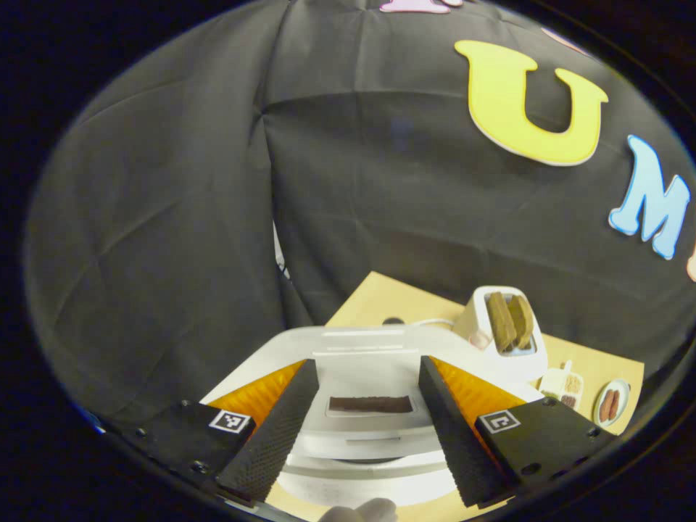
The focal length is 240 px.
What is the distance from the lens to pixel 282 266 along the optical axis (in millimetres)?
759

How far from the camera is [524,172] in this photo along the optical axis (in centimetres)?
27.0

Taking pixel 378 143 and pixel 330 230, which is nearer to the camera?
pixel 378 143

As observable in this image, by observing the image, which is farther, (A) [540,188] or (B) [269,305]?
(B) [269,305]

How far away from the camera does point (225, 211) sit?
512 mm

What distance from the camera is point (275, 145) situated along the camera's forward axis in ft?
1.526

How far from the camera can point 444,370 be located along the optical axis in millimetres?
115

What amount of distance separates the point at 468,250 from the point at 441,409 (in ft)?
1.329

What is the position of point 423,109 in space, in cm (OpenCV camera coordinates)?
(11.7, -28.8, 29.3)

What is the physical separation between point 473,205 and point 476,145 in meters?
0.126

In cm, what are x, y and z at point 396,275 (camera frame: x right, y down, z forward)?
(12.0, 4.2, 55.8)

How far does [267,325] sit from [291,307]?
12.7 cm

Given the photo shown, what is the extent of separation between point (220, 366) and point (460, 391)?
838mm

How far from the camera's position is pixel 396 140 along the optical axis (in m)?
0.351

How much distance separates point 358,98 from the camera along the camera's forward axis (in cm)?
32.6

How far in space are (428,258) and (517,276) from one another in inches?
8.17

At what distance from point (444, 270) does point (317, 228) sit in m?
0.328

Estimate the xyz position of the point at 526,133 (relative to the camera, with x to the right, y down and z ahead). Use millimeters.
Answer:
(270, -231, 223)

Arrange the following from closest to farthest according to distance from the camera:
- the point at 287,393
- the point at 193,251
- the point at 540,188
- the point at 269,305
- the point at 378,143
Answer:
1. the point at 287,393
2. the point at 540,188
3. the point at 378,143
4. the point at 193,251
5. the point at 269,305

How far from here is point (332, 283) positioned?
2.304 ft

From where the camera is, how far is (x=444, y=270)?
0.479 metres

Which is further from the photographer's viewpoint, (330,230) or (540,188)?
(330,230)

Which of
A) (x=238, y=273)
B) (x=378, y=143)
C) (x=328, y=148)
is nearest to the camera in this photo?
(x=378, y=143)
